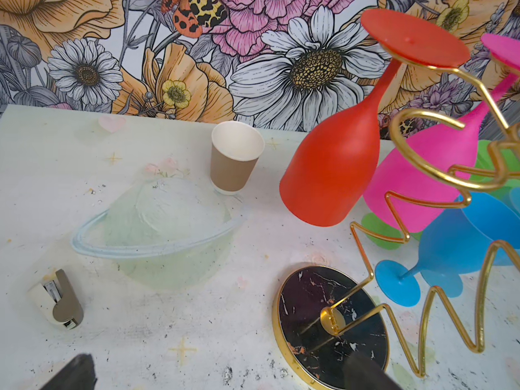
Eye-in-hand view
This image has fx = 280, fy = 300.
Relative position in the image: is the small stapler near (52, 295) right or left of the paper cup near (237, 141)? -> Left
Relative to the photo, should the paper cup near (237, 141) be pushed down or up so it arrives at the small stapler near (52, 295)? -> Down
